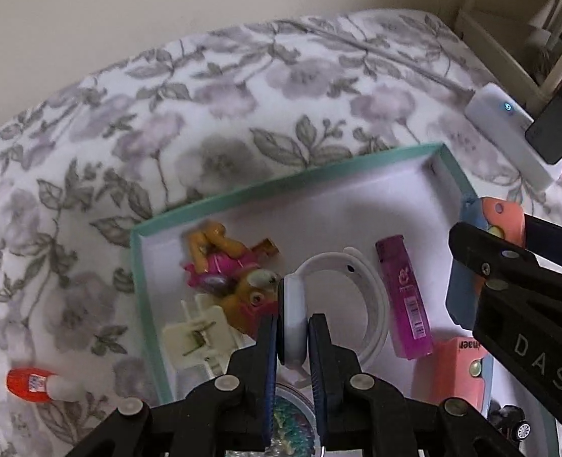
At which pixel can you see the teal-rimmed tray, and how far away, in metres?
[290, 180], 0.199 metres

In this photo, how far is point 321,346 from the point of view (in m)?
0.092

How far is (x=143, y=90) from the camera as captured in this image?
27.9 centimetres

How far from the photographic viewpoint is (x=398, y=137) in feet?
0.806

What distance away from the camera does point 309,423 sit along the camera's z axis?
133 millimetres

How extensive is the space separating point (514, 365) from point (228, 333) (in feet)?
0.396

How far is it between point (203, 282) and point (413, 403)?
134mm

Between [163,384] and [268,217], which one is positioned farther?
[268,217]

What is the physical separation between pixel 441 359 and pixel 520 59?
2.185 feet

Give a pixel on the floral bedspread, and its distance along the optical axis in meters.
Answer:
[88, 149], 0.251 meters

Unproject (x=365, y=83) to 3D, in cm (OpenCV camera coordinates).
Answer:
(8.1, -14.3, 27.2)

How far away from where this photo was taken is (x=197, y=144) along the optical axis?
0.246 metres

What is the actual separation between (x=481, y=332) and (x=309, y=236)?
14.3 centimetres

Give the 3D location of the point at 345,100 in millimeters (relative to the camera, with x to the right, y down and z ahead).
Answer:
(58, -117, 262)

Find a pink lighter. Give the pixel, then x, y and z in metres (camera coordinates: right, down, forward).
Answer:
(406, 301), at (0.077, 0.045, 0.177)

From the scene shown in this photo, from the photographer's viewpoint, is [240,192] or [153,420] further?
[240,192]

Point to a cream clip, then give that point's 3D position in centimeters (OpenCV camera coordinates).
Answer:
(199, 336), at (-4.1, 5.3, 14.4)

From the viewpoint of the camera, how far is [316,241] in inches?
8.14

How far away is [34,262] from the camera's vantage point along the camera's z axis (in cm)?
20.9

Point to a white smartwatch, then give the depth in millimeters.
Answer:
(292, 321), 112 millimeters

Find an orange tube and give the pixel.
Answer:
[37, 385]

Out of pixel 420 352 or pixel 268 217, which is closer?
pixel 420 352

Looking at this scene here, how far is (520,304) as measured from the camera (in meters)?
0.063
